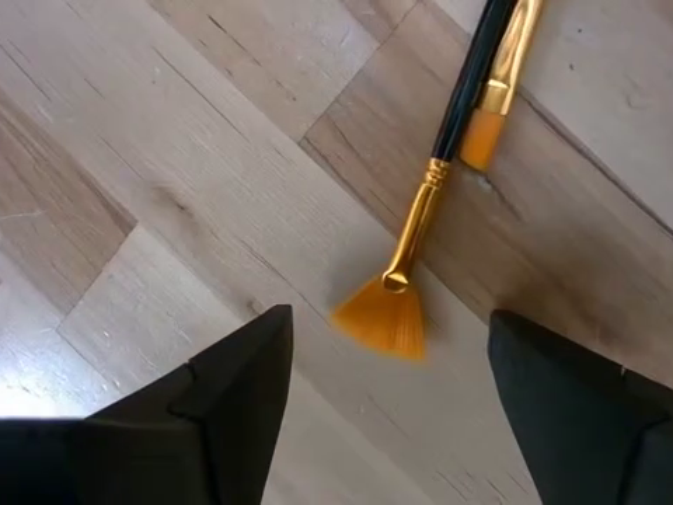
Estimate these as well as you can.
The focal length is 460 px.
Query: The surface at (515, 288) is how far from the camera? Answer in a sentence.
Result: The surface at (515, 288) appears at a camera distance of 10 centimetres.
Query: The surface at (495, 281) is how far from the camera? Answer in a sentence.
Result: The surface at (495, 281) appears at a camera distance of 10 centimetres.
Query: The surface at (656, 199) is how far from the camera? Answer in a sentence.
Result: The surface at (656, 199) appears at a camera distance of 9 centimetres.
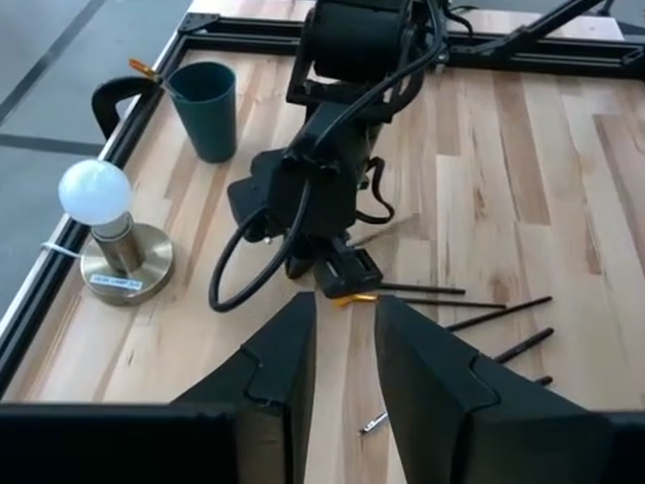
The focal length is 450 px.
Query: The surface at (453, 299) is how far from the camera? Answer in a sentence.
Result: The surface at (453, 299) appears at a camera distance of 47 centimetres.
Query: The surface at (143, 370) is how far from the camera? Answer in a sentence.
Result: The surface at (143, 370) appears at a camera distance of 42 centimetres.
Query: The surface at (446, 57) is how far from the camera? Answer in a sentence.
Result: The surface at (446, 57) appears at a camera distance of 70 centimetres.
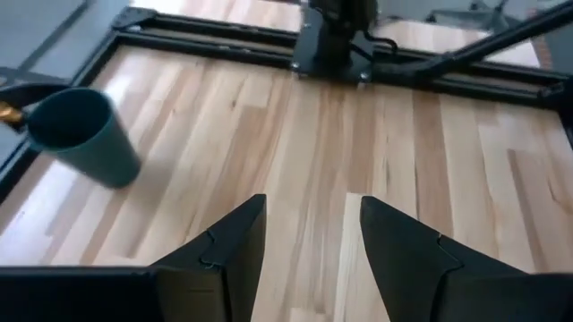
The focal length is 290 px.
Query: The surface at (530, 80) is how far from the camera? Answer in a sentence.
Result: The surface at (530, 80) appears at a camera distance of 47 centimetres.
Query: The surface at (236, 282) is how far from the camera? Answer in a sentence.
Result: The surface at (236, 282) appears at a camera distance of 7 centimetres.
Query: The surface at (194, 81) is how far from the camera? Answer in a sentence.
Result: The surface at (194, 81) appears at a camera distance of 46 centimetres.
